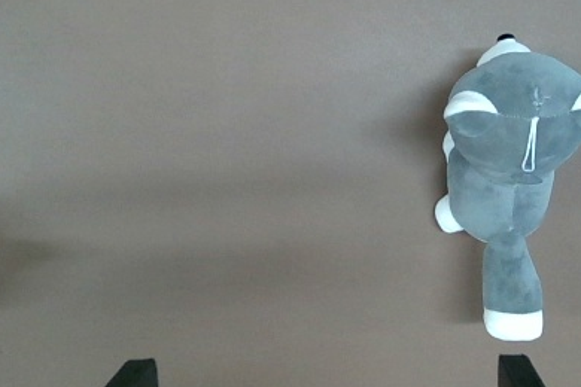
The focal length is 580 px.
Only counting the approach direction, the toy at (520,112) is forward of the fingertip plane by 29.3 cm.
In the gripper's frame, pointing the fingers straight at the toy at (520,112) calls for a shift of 13.3 cm right and 6.0 cm up.
